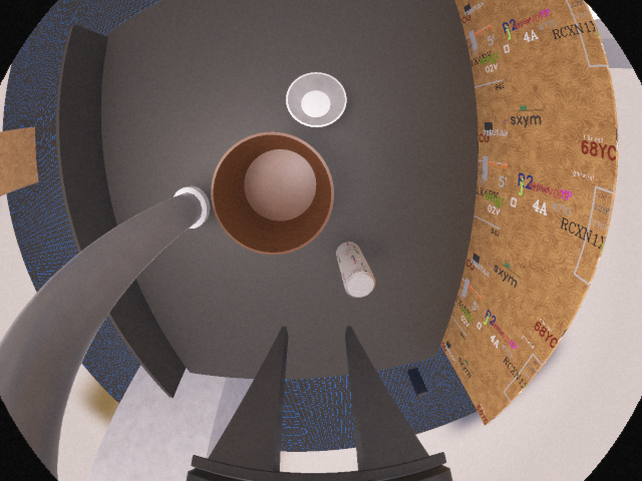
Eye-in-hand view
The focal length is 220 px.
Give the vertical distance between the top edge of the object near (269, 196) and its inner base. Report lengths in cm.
Roughly 11.1 cm
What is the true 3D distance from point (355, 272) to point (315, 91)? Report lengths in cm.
Roughly 33.2 cm
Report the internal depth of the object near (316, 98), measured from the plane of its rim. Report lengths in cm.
Roughly 3.8 cm
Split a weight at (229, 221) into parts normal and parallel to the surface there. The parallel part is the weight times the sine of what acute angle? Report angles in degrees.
Roughly 82°
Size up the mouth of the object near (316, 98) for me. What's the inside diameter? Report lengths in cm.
Roughly 9.7 cm
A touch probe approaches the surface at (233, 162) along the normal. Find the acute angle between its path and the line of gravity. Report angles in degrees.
Roughly 81°
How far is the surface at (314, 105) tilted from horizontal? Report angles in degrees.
Roughly 0°
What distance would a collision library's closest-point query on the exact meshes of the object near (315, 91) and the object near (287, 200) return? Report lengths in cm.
Roughly 3.9 cm
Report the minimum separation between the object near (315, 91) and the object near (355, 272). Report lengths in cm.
Roughly 23.4 cm
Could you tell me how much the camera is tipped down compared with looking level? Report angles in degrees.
Roughly 68°
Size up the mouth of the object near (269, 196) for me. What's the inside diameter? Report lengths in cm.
Roughly 17.9 cm
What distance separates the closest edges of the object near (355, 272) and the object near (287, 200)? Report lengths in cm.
Roughly 8.1 cm
